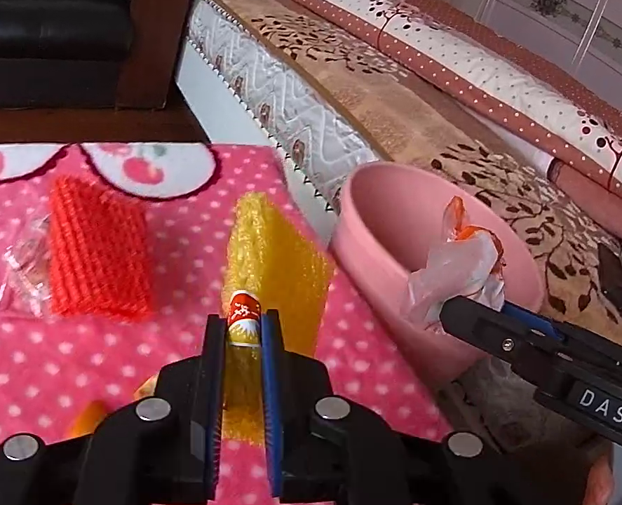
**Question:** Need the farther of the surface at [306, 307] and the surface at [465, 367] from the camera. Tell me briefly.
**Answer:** The more distant is the surface at [465, 367].

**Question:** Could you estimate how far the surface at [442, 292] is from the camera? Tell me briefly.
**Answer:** Its depth is about 198mm.

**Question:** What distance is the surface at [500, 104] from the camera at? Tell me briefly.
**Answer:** 712mm.

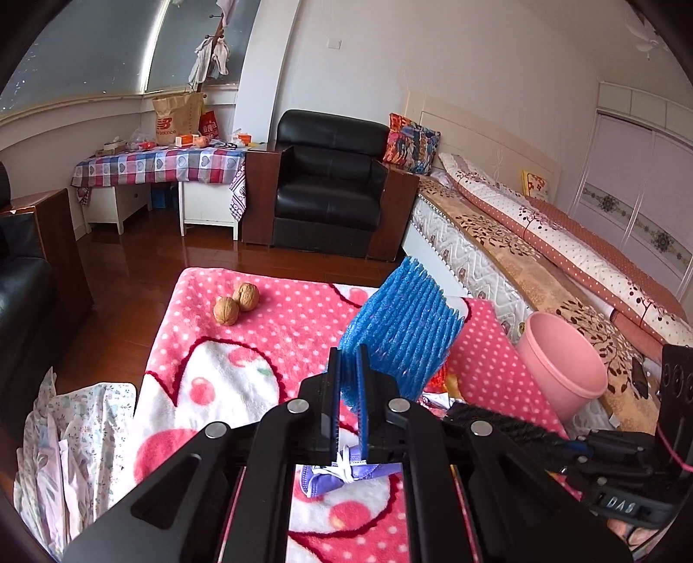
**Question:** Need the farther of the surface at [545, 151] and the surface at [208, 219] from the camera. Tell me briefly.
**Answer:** The more distant is the surface at [545, 151].

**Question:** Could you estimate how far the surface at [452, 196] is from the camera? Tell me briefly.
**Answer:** Its depth is about 1312mm.

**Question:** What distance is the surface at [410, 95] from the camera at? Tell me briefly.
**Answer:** 1523mm.

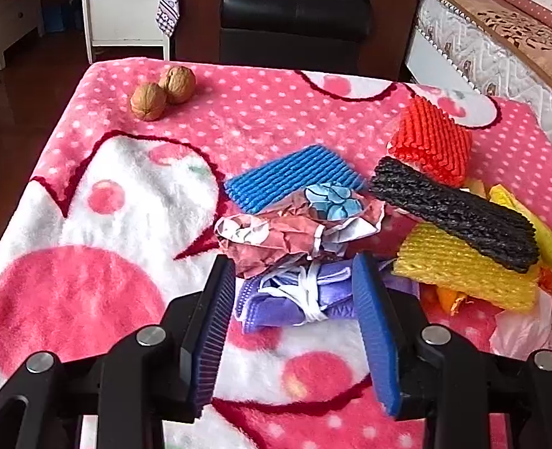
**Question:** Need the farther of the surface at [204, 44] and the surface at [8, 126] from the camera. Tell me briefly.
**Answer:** The more distant is the surface at [204, 44].

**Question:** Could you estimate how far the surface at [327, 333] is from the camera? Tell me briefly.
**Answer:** Its depth is about 200mm.

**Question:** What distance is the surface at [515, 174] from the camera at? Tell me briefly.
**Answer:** 316mm.

